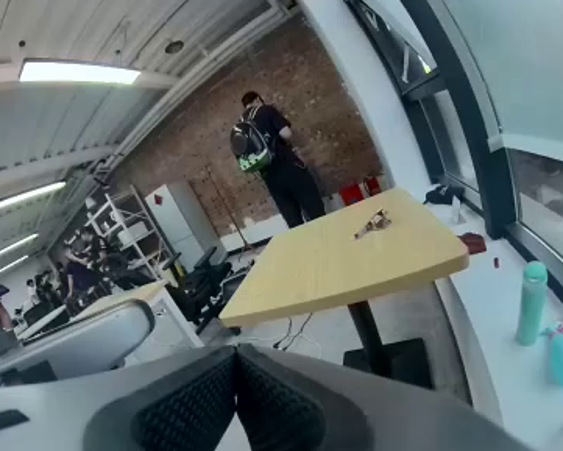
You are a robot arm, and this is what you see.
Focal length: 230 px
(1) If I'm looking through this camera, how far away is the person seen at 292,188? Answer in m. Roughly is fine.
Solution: Seen from the camera, the person seen at 292,188 lies at a depth of 2.2 m.
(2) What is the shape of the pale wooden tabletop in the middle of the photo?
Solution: Rectangular with rounded corners
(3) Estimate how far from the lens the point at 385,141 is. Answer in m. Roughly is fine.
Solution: The depth of the point at 385,141 is 1.8 m.
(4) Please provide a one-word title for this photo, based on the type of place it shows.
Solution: Workspace
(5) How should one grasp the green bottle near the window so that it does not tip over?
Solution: Grip it gently but firmly around the middle of its body and keep it upright.
